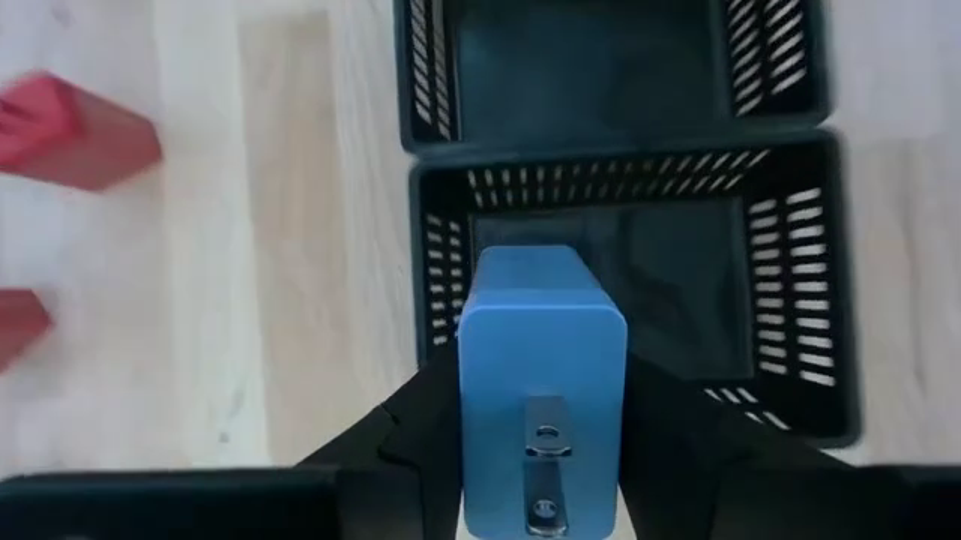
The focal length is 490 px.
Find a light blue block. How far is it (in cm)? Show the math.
Pixel: (542, 338)
Edges: (462, 391), (623, 393)
Apparent size = √((623 - 462)² + (393 - 391)²) = 161 px
Physical size ≈ 2.7 cm
Depth = focal length · physical size / apparent size = 490 · 2.7 / 161 = 8.2 cm
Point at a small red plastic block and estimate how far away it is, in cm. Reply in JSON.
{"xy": [78, 143], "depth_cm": 20.6}
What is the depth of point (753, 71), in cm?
20.7
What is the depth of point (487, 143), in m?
0.181
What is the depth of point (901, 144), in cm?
21.8
